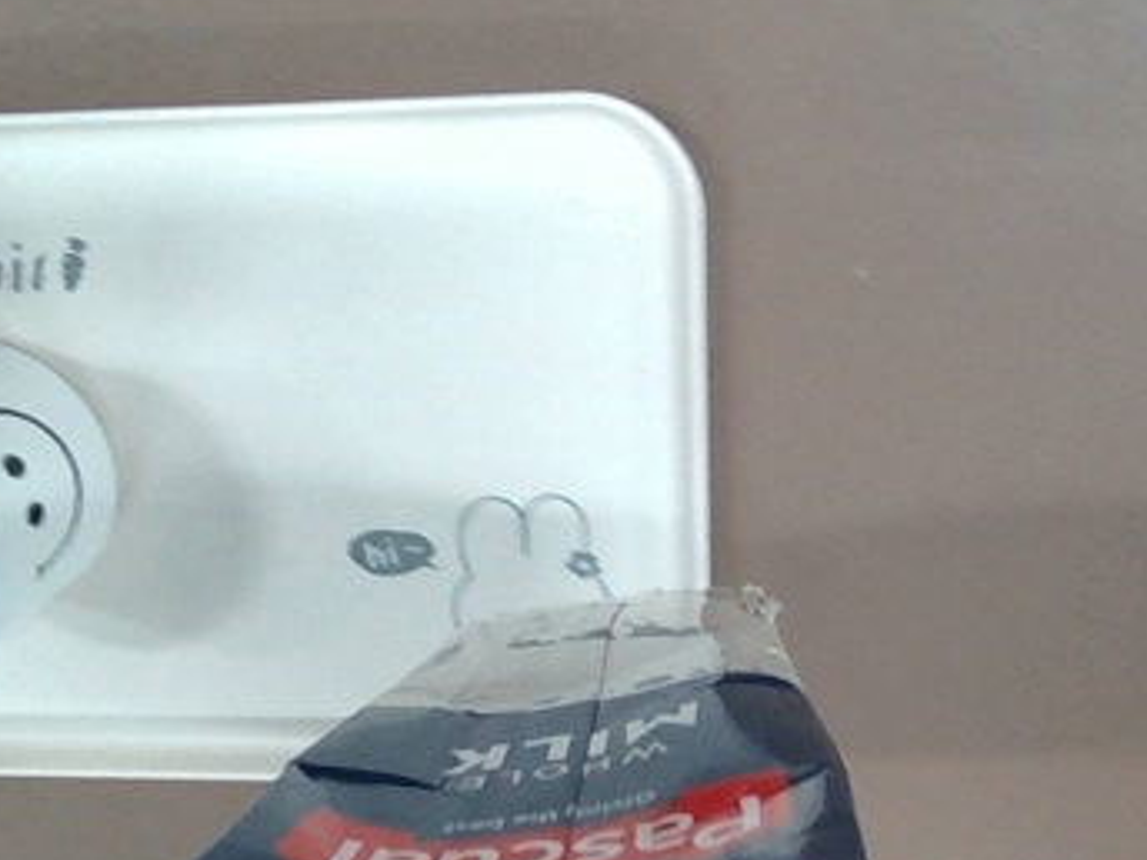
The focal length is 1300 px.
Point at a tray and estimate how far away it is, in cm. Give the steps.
Position in the image: (385, 345)
Edges: (194, 111), (220, 777)
Size in pixels = √((220 − 194)² + (777 − 111)²) = 667 px
True size ≈ 22.1 cm
Distance = focal length × true size ÷ size in pixels = 1300 × 22.1 ÷ 667 = 43.1 cm
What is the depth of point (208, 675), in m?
0.440
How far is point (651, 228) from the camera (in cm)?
37.2
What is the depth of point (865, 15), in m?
0.353
